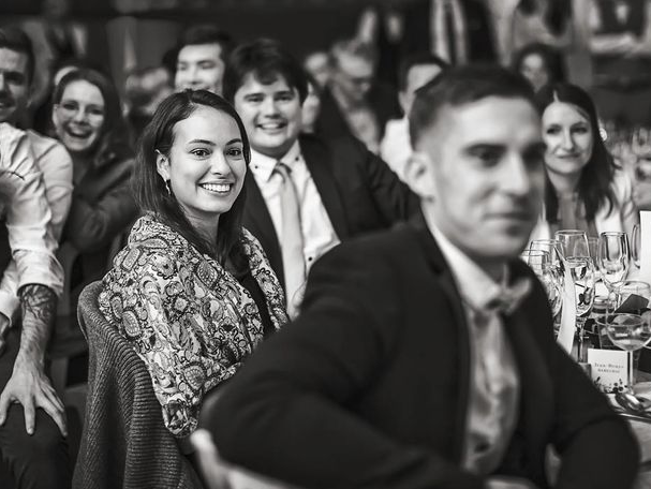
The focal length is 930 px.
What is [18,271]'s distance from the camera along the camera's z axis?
8.60 ft

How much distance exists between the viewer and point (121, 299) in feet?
6.63

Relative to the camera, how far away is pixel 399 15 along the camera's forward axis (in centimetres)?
816

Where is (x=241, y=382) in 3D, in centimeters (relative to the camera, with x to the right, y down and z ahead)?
(-11, 17, 117)

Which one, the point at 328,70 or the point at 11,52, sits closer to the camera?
the point at 11,52

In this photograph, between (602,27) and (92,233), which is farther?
(602,27)

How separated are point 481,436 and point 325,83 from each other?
16.9 feet

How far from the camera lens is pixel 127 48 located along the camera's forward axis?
920cm

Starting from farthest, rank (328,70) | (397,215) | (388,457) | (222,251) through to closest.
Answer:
(328,70), (397,215), (222,251), (388,457)

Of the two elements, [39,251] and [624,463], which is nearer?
[624,463]

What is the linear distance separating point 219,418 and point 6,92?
194cm

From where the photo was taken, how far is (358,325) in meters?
1.19

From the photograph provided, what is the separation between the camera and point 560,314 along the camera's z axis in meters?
2.07

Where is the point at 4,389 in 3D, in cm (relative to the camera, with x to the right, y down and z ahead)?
(-81, 37, 235)

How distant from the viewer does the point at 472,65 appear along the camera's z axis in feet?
4.19

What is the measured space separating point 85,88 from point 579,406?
8.28 ft

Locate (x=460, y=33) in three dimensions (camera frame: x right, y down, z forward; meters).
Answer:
(1.07, -1.67, 7.35)

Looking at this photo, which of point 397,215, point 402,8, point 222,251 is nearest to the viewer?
point 222,251

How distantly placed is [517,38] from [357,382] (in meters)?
6.60

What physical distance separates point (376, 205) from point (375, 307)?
220 centimetres

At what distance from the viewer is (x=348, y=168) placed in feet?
11.0

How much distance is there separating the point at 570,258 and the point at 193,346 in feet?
3.32

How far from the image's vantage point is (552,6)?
7405mm
